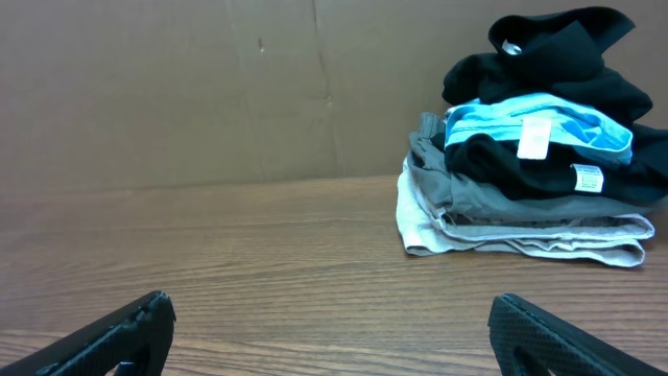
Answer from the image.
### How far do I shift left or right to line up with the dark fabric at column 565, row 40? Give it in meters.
Right: 0.263 m

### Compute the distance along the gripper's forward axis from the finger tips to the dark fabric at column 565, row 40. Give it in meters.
0.344 m

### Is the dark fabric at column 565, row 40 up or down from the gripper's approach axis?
Up

